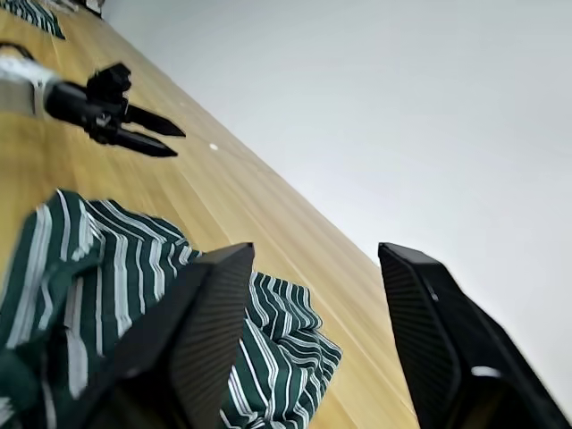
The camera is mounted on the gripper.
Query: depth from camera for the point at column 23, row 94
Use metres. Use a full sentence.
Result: In camera coordinates, the point at column 23, row 94 has a depth of 0.302 m.
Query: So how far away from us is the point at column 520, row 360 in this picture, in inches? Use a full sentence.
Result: The range from the camera to the point at column 520, row 360 is 2.1 in.
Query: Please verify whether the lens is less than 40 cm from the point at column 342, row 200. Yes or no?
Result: no
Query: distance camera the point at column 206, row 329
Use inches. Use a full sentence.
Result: From where the picture was taken, the point at column 206, row 329 is about 2.6 in away.
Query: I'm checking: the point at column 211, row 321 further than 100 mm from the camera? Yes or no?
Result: no
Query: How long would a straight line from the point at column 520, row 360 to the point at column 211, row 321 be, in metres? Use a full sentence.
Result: Measured point to point, the point at column 520, row 360 and the point at column 211, row 321 are 0.067 m apart.
